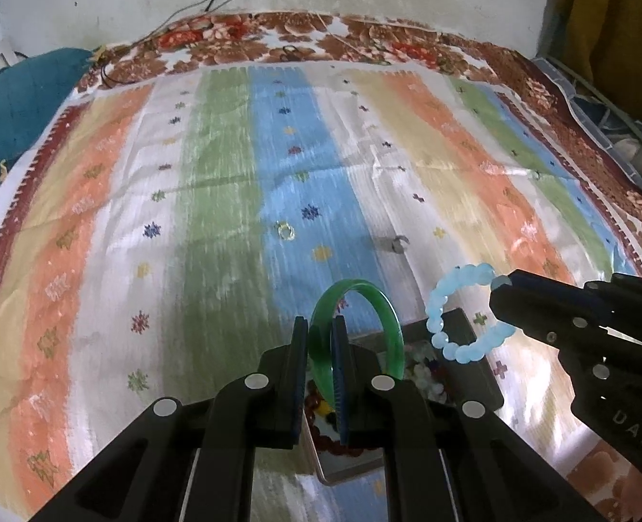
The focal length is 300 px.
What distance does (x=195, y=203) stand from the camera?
0.328 metres

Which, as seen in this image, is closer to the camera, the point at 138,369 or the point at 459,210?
the point at 138,369

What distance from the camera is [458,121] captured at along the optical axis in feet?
1.721

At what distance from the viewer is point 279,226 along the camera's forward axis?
323mm

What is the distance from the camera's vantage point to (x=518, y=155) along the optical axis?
493 millimetres

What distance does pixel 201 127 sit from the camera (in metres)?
0.409

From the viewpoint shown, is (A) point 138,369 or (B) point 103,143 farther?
(B) point 103,143

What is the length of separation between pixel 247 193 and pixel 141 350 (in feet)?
0.715

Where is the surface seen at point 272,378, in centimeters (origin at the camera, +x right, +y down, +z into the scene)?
(-1.5, 3.6, 8.4)

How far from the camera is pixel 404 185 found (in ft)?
1.224

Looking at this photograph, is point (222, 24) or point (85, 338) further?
point (222, 24)

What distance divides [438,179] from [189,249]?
342mm

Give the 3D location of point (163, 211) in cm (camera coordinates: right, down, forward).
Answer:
(-19.0, -5.9, 31.6)

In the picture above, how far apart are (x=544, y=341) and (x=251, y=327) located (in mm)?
224

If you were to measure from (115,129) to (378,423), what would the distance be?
0.580m

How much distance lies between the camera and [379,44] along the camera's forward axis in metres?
0.667

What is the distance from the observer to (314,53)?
617mm
